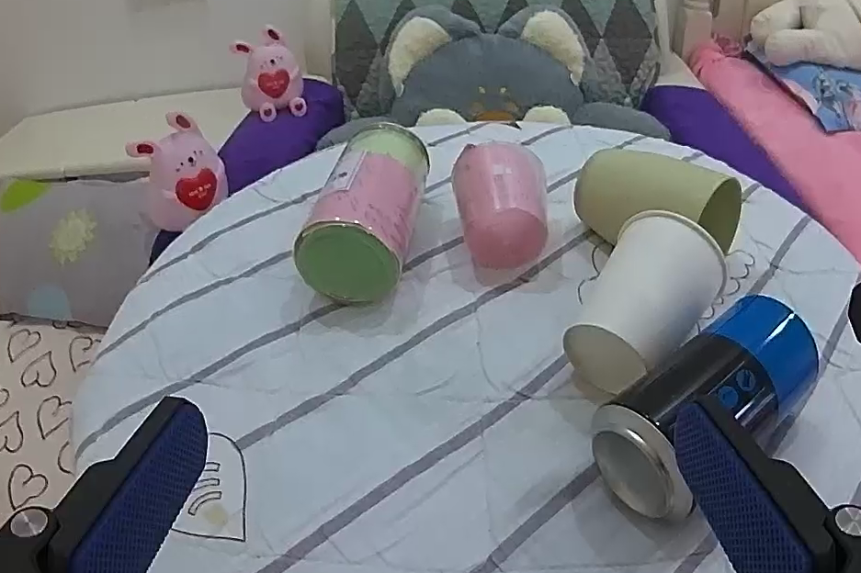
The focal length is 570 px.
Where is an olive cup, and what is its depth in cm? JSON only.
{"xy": [661, 194], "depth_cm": 33.1}
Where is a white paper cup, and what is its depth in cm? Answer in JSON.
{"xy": [643, 303], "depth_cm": 26.7}
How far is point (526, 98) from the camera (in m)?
0.956
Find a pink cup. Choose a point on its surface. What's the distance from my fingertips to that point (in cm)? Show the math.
Where the fingertips would meet: at (437, 386), depth ≈ 13.1 cm
Pink cup: at (501, 204), depth ≈ 35.0 cm
Ahead = object depth - fingertip depth = 35.0 - 13.1 = 21.9 cm
Right of the fingertips ≈ 3.9 cm
Down from the fingertips ≈ -5.6 cm
Straight-line distance = sqrt(ahead^2 + right^2 + down^2) = sqrt(21.9^2 + 3.9^2 + (-5.6)^2) = 22.9 cm
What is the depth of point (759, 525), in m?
0.072
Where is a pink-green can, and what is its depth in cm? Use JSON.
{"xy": [362, 221], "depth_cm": 32.2}
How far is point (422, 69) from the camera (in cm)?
98.0
